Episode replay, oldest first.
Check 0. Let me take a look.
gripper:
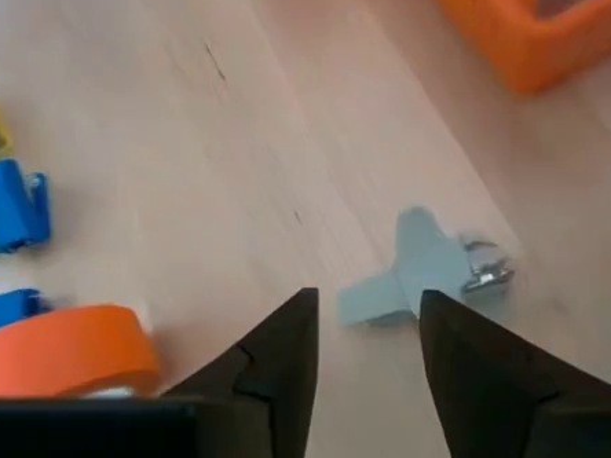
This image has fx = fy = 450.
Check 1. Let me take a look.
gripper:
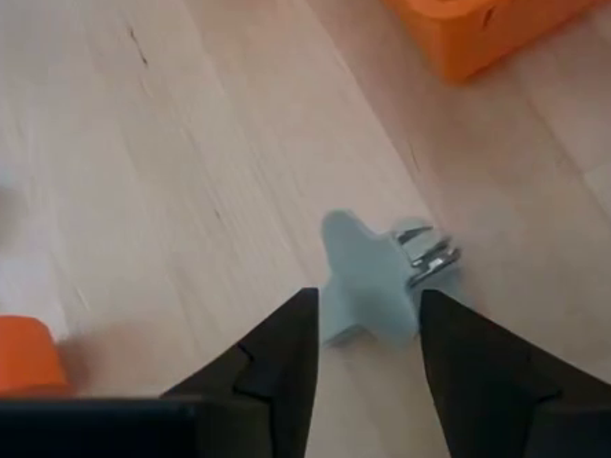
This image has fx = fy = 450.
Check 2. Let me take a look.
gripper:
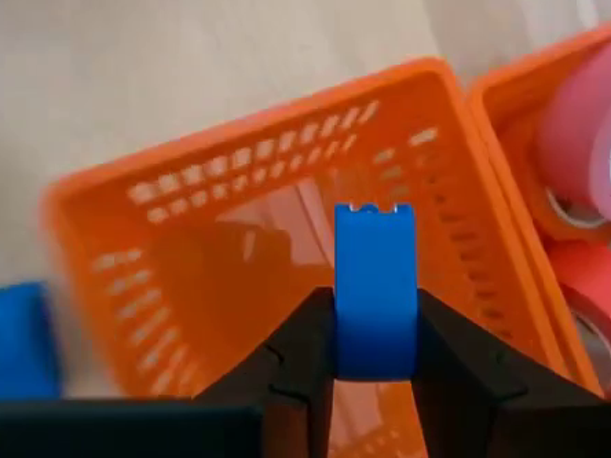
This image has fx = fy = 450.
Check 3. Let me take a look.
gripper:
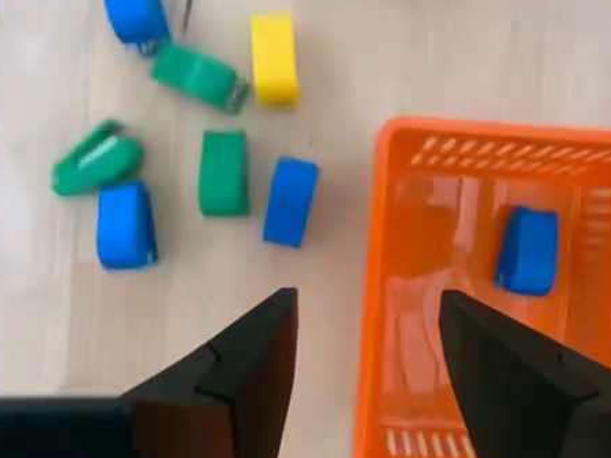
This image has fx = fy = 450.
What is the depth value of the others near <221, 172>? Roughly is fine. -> ~19cm.
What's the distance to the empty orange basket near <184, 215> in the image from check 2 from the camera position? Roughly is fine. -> ~16cm.
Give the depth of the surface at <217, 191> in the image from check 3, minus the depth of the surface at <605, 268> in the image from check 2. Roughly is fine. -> 4cm.
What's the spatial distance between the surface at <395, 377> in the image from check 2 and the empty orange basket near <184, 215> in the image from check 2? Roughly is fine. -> ~10cm.
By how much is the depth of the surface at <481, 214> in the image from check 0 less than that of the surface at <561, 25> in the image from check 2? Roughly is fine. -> 5cm.
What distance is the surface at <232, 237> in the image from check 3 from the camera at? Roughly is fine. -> ~21cm.
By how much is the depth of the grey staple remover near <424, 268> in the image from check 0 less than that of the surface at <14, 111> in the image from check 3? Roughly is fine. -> 7cm.
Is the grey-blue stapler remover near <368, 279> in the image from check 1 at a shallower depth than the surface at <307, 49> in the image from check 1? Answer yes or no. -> Yes.
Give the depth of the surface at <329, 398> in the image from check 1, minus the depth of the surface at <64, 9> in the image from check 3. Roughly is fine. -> -6cm.
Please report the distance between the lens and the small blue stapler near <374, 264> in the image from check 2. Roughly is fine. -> ~9cm.
